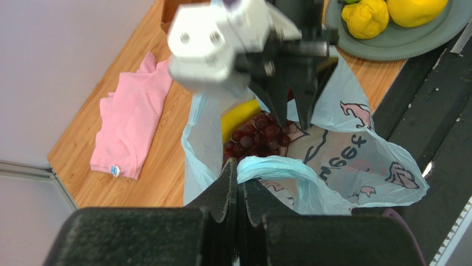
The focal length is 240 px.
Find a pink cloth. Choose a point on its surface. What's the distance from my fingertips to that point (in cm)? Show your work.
Where the fingertips would meet: pixel (238, 165), depth ≈ 14.9 cm
Pink cloth: pixel (131, 107), depth ≈ 59.7 cm
Ahead = object depth - fingertip depth = 59.7 - 14.9 = 44.8 cm
Right of the fingertips ≈ -26.8 cm
Down from the fingertips ≈ -8.8 cm
Straight-line distance = sqrt(ahead^2 + right^2 + down^2) = sqrt(44.8^2 + (-26.8)^2 + (-8.8)^2) = 52.9 cm
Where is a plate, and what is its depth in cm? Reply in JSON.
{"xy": [402, 43], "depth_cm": 39.2}
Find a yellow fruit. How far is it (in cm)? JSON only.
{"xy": [412, 12], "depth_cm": 34.6}
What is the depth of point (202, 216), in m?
0.036
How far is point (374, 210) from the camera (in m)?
0.346
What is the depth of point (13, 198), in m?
0.581
